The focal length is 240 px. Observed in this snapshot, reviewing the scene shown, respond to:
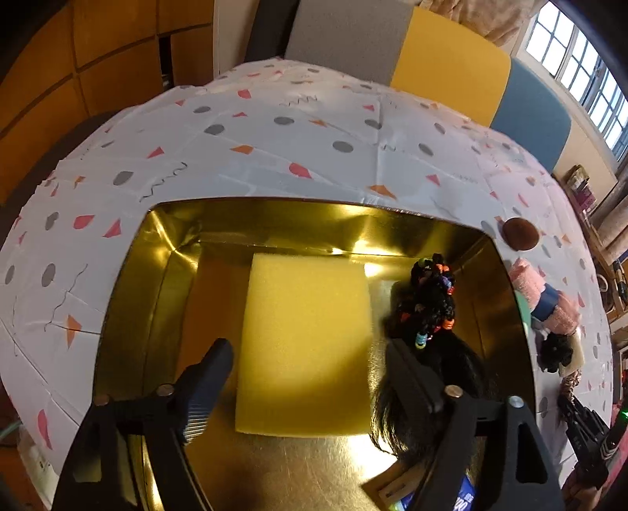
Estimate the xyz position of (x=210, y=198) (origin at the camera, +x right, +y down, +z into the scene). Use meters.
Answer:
(-0.067, -0.051, 0.148)

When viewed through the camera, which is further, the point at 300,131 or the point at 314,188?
the point at 300,131

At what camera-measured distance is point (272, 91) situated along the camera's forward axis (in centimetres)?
34.1

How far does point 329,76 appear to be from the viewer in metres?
0.438

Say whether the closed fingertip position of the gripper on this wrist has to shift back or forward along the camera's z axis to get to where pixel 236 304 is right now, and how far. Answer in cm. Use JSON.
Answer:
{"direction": "forward", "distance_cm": 3.4}

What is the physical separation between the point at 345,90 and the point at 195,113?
29.6cm

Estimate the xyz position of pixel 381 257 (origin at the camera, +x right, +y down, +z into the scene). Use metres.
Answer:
(0.062, -0.015, 0.199)

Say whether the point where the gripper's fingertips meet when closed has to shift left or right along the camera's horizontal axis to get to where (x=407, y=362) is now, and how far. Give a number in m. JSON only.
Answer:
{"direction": "right", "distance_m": 0.040}

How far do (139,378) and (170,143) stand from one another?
0.288 metres

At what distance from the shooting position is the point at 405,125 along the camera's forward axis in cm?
35.4

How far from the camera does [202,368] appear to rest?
83 mm

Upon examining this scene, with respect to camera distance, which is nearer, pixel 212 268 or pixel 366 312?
pixel 366 312

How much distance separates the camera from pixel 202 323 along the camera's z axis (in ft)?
0.507

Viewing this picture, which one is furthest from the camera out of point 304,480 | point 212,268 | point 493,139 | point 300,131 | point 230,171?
point 493,139

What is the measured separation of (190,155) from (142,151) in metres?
0.090

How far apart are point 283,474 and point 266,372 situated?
0.250 ft

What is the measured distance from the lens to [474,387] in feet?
0.348

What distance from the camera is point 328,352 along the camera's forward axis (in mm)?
121

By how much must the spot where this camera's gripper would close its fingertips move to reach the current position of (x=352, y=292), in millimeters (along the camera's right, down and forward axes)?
(25, -25, 7)

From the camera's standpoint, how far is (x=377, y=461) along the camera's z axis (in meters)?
0.121

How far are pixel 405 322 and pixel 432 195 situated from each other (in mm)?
196

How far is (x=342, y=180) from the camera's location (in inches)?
9.50

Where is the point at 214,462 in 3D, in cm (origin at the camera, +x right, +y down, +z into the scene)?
(-6.0, 11.9, 11.0)

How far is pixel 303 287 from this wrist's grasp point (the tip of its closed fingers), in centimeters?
2.8

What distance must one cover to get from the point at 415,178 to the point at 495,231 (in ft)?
0.455

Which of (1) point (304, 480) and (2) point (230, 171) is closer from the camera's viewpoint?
(1) point (304, 480)

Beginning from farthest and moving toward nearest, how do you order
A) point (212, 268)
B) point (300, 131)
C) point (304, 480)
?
point (300, 131)
point (212, 268)
point (304, 480)
